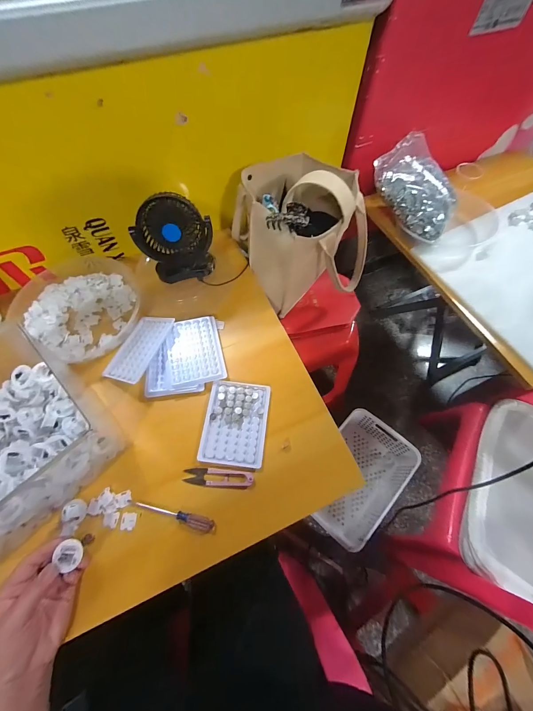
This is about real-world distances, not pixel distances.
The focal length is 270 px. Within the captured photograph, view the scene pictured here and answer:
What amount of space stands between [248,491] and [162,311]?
40.2cm

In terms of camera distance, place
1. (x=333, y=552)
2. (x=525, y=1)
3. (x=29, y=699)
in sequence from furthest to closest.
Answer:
(x=333, y=552)
(x=525, y=1)
(x=29, y=699)

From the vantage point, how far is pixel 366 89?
54.5cm

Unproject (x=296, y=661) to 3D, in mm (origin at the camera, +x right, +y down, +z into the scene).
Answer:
(48, 486, 436)

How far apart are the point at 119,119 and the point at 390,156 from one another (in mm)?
574

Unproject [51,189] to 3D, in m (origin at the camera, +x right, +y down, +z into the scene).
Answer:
(-0.442, -0.341, 0.564)

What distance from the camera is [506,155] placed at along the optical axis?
0.87m

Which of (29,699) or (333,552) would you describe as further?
(333,552)

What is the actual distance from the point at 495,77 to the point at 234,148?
689 mm

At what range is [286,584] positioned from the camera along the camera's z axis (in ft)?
1.64

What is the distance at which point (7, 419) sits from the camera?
1.251 feet

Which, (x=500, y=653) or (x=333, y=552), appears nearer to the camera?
(x=500, y=653)

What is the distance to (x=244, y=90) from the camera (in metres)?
0.58

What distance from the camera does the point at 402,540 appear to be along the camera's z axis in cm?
66.1

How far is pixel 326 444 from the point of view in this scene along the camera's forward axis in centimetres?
42.0

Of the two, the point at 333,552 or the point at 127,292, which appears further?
the point at 333,552

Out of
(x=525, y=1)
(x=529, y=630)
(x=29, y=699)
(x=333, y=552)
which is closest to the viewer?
(x=29, y=699)

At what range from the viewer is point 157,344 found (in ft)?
1.57

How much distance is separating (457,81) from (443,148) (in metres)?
0.15

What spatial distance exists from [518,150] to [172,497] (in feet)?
4.39

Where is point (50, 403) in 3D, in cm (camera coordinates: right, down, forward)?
(-32.2, 7.1, 41.0)

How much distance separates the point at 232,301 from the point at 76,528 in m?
0.43

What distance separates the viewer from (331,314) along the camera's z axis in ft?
1.97
